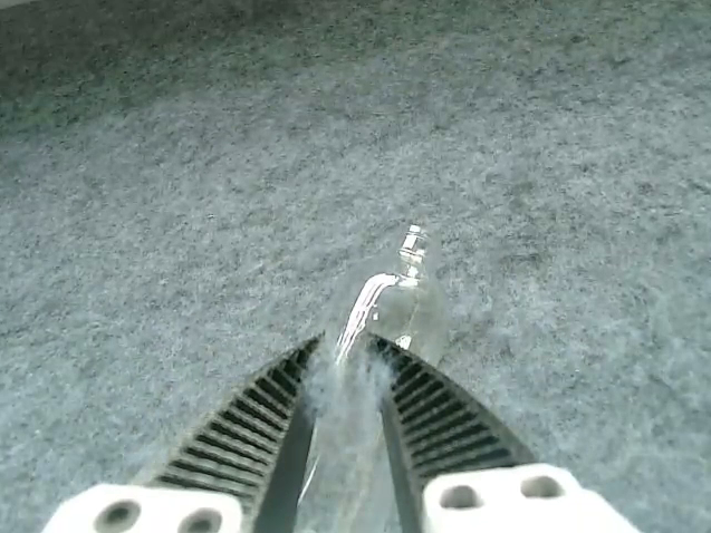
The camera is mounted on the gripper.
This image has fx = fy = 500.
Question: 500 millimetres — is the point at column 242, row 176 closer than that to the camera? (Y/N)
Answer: Y.

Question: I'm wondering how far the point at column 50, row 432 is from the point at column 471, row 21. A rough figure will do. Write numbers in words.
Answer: Two hundred ninety millimetres.

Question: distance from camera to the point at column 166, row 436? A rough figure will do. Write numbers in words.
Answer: One hundred eighty-eight millimetres.

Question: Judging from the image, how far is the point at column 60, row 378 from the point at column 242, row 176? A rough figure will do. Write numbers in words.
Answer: One hundred twenty millimetres.

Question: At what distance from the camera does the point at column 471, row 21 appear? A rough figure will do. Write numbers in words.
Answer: Two hundred eighty-seven millimetres.

